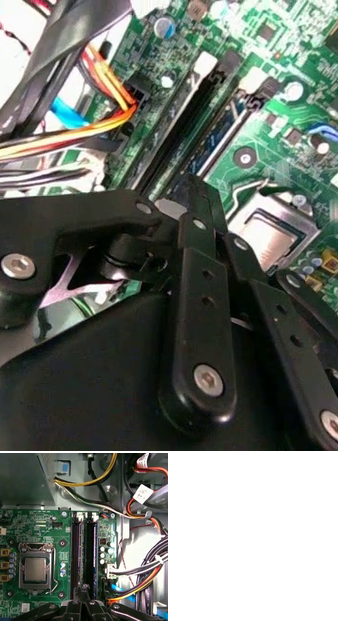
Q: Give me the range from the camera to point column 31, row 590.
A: 19.2 cm.
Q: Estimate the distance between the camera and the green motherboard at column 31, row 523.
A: 20.1 cm.
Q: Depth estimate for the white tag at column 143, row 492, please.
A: 14.1 cm.
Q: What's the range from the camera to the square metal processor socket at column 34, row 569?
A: 19.1 cm.
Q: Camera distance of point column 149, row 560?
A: 16.8 cm.
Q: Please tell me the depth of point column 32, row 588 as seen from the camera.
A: 19.0 cm.
